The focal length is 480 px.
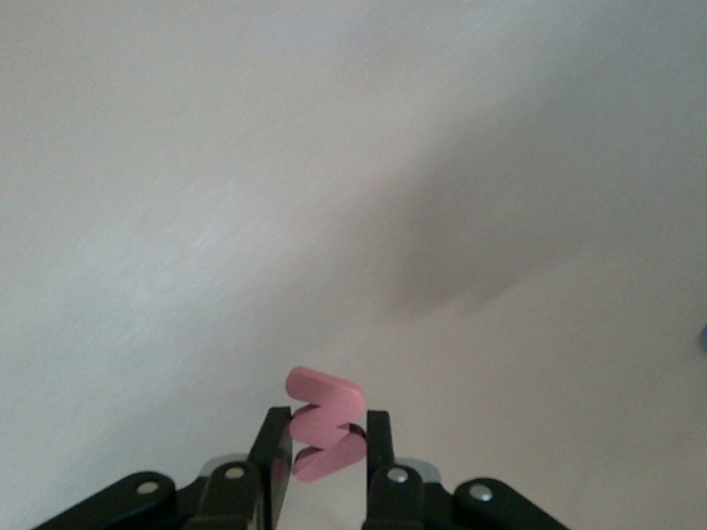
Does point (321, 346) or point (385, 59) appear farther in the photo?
point (321, 346)

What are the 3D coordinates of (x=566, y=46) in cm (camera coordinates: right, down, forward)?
(8.7, -8.9, 19.6)

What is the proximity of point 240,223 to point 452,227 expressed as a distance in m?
0.095

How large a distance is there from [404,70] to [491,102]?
0.039m

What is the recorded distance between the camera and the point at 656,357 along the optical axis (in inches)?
9.03

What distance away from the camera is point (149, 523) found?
10.3 centimetres

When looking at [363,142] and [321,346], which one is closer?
[363,142]

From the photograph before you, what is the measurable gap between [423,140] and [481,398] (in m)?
0.128

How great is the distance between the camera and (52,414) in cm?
24.6

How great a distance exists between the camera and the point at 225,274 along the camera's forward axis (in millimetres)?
224

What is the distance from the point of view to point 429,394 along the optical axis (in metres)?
0.237

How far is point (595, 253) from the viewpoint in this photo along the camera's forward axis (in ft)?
0.713

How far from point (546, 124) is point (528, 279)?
6.9 cm

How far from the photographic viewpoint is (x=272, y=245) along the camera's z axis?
220mm

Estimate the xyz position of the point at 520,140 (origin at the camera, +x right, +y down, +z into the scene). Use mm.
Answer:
(71, -53, 205)

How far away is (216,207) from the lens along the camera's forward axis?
0.216 metres

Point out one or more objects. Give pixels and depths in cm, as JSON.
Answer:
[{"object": "red foam letter", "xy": [322, 395], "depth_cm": 14.7}]
